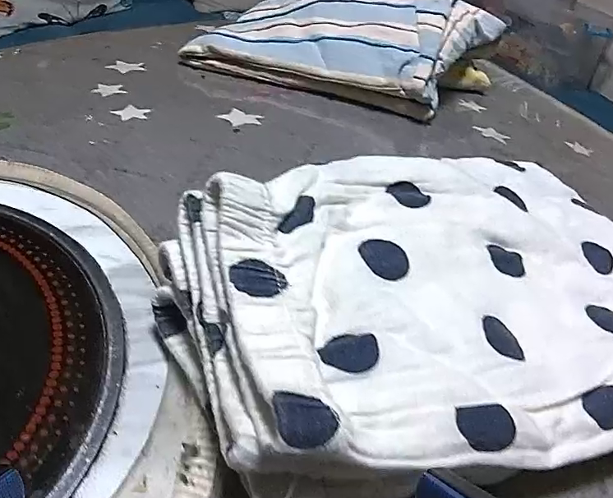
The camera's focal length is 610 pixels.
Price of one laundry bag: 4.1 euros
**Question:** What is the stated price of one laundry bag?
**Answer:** 4.1 euros

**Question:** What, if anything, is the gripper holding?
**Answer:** The gripper does not appear to be holding anything.

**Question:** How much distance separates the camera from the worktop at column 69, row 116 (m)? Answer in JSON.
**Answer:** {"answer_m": 0.39}

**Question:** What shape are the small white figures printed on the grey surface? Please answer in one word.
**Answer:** Stars

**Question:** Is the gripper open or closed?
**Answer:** The gripper appears to be open, as its two blue tips are far apart.

